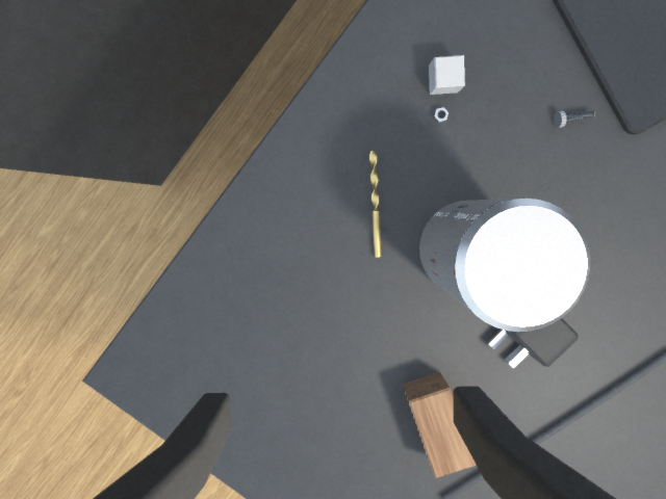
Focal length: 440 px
Of the can near (508, 260) and the plug near (538, 343), which has the smaller depth?
A) the can
B) the plug
Answer: A) the can
I'm wondering how far the can near (508, 260) is from the bolt near (563, 117).
A) 15.6 cm
B) 22.3 cm
C) 32.1 cm
Answer: A) 15.6 cm
Roughly how far is the plug near (538, 343) from the block near (437, 424) in the actual scene?
A) 40.7 cm
B) 9.5 cm
C) 19.7 cm
Answer: B) 9.5 cm
How far away does the nut near (444, 112) sit from the point where this was shot?
A) 216.4 cm
B) 115.7 cm
C) 33.0 cm
D) 61.8 cm
Answer: C) 33.0 cm
What's the distance to the block near (437, 424) from the camera position?
A) 32.5 cm
B) 11.1 cm
C) 19.0 cm
Answer: A) 32.5 cm
Which has the larger distance to the camera, the bolt near (563, 117) or the point at (185, 80)?
A) the bolt near (563, 117)
B) the point at (185, 80)
Answer: B) the point at (185, 80)
How far does the camera sit from the point at (141, 141)?
A) 49.1 cm
B) 175.9 cm
C) 93.0 cm
D) 26.0 cm
Answer: C) 93.0 cm
